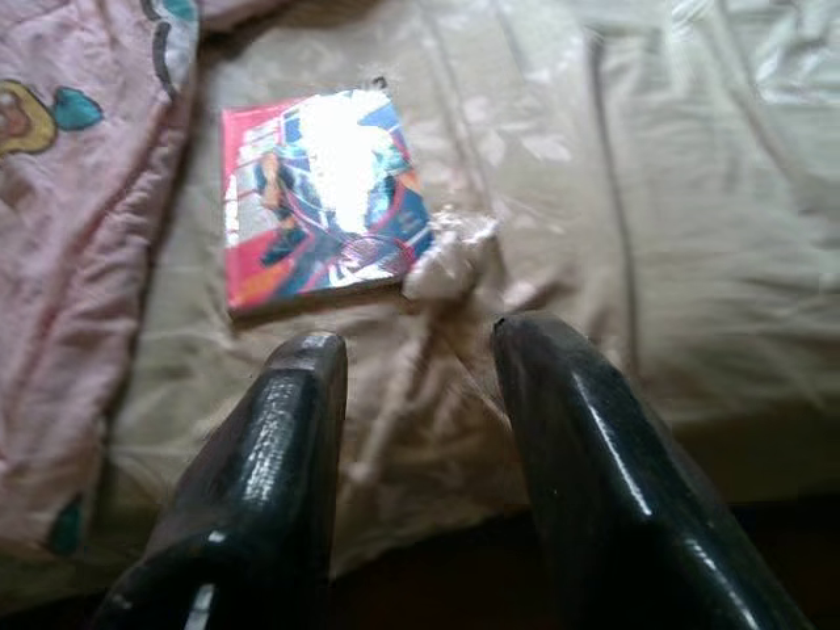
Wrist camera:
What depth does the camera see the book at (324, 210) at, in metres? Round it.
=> Roughly 0.41m
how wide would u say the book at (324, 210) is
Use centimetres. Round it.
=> Roughly 15cm
